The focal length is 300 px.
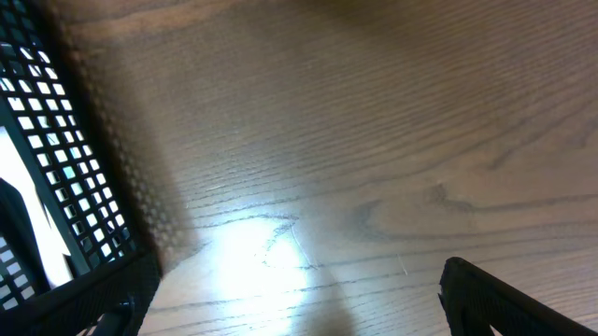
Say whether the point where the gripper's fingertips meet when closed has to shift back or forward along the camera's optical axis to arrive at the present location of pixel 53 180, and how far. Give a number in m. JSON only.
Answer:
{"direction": "forward", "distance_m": 0.093}

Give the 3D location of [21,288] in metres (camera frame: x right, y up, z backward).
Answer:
(-0.234, -0.105, -0.257)

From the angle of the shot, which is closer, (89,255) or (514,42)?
(89,255)

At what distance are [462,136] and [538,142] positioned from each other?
0.067 metres

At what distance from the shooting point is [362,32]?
24.0 cm

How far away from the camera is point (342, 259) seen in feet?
0.921

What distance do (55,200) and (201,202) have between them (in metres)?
0.108

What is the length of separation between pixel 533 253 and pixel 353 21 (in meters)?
0.266

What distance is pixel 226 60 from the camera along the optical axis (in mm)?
245

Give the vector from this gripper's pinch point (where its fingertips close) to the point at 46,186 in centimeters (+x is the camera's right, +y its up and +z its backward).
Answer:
(-14.9, 2.3, -8.5)

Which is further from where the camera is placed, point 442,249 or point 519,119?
point 442,249

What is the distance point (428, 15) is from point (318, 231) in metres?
0.201

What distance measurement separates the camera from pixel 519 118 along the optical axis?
0.830 ft

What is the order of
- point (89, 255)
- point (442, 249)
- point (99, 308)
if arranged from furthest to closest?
point (442, 249), point (89, 255), point (99, 308)

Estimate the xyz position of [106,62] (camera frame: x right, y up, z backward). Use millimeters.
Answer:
(-155, 86, -245)

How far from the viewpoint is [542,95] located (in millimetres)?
249

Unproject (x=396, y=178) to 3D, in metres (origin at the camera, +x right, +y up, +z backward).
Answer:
(0.088, -0.010, -0.265)

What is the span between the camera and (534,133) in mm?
255

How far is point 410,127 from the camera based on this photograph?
0.837 feet

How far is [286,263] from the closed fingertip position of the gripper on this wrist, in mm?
195

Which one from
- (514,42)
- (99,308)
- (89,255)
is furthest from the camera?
(514,42)

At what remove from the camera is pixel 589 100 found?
0.250 metres

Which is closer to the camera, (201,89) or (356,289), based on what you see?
(201,89)

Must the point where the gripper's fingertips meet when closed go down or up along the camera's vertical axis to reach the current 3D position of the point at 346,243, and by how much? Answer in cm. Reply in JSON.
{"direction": "down", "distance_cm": 3.5}

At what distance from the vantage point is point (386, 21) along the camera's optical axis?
0.238m

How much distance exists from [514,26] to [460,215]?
0.161 metres

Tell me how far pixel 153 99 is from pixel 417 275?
28.3cm
